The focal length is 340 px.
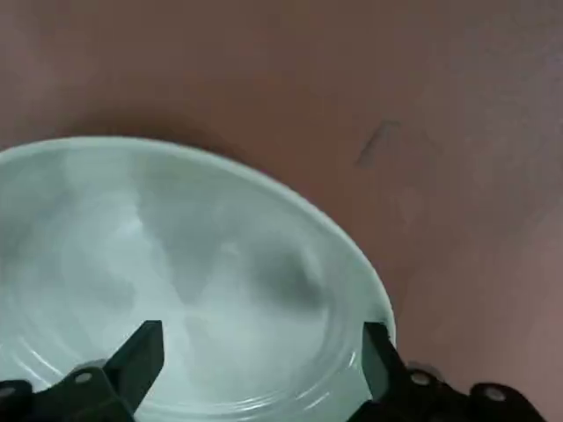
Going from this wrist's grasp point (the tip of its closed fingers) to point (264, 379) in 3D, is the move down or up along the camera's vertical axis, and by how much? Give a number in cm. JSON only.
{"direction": "down", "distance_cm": 3.8}

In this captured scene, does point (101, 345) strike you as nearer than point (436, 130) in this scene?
No

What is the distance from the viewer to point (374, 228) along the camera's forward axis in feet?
0.481

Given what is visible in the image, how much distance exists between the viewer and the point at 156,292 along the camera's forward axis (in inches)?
6.44

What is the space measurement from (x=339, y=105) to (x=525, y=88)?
0.063 m

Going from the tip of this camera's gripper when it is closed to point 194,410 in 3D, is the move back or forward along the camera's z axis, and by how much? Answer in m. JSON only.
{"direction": "forward", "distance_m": 0.037}

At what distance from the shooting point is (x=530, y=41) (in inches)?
4.26

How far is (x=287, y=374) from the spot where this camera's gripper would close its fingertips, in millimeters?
43

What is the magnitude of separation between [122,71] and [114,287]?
98mm

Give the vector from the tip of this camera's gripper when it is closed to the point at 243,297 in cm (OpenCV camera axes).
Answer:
(-1.1, -1.1, 0.8)

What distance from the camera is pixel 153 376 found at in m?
0.130

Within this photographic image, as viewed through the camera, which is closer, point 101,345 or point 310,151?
point 310,151

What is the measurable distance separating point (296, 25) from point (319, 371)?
0.508ft

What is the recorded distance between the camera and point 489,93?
117mm

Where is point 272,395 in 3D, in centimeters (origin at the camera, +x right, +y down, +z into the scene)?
(-0.6, 9.9, 18.6)

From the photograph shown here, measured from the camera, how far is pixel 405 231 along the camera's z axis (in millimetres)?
147

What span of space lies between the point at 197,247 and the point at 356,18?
108mm

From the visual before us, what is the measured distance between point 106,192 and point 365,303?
0.377 ft

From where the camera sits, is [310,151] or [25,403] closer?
[25,403]

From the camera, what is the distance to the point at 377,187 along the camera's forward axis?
137mm

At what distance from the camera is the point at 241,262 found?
6.10 inches

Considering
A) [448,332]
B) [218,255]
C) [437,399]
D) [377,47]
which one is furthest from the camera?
[448,332]

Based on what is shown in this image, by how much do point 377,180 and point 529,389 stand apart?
17.2 cm

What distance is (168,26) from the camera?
11.0 cm

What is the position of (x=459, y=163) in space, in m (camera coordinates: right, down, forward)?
(0.068, -0.020, 0.130)

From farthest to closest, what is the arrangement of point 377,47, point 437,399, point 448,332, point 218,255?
point 448,332, point 218,255, point 377,47, point 437,399

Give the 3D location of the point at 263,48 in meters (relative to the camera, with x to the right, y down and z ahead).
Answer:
(-0.006, -0.055, 0.112)
